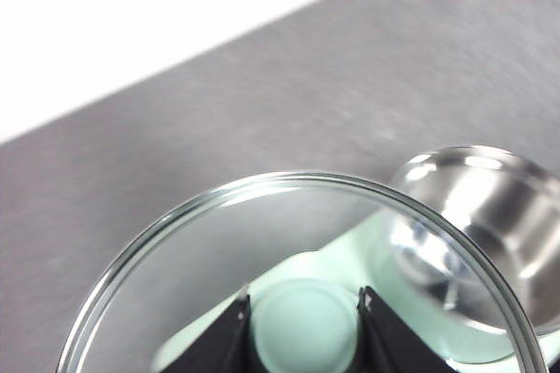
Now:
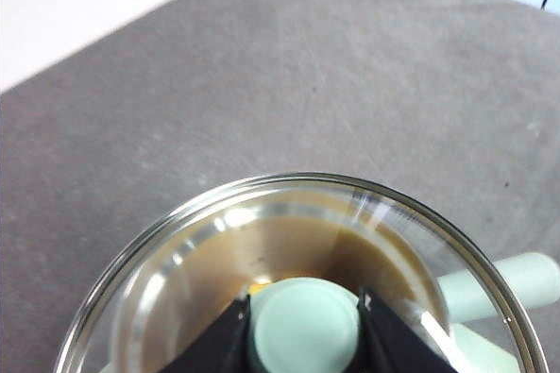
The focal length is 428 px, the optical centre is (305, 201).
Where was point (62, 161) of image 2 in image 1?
[283, 97]
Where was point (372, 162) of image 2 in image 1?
[530, 149]
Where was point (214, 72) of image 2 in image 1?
[403, 46]
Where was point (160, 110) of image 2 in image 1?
[357, 70]
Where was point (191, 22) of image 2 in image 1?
out of view
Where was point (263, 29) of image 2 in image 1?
[447, 14]
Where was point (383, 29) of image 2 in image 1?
[559, 32]
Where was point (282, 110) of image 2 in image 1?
[457, 89]
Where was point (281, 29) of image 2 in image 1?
[464, 17]
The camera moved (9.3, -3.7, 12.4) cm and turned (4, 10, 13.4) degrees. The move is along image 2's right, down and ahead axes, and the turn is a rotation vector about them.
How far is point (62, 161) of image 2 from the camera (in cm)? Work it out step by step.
In image 1: (283, 97)
Lens distortion: small
With the camera's turn undone = (283, 97) rotated by (-4, -10, -13.4) degrees = (187, 142)
Parallax in x = 187 - 62 = 125 px
Pixels from centre = 187 - 305 = -118 px
Depth = (focal length * move right - pixels from centre * move ahead) / parallax = (428 * 9.3 - (-118) * 12.4) / 125 = (3980.4 - (-1463.2)) / 125 = 5443.6 / 125 = 43.5 cm
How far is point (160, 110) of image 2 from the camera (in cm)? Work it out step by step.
In image 1: (357, 70)
Lens distortion: small
With the camera's turn undone = (357, 70) rotated by (-4, -10, -13.4) degrees = (255, 102)
Parallax in x = 255 - 160 = 95 px
Pixels from centre = 255 - 305 = -50 px
Depth = (focal length * move right - pixels from centre * move ahead) / parallax = (428 * 9.3 - (-50) * 12.4) / 95 = (3980.4 - (-620)) / 95 = 4600.4 / 95 = 48.4 cm
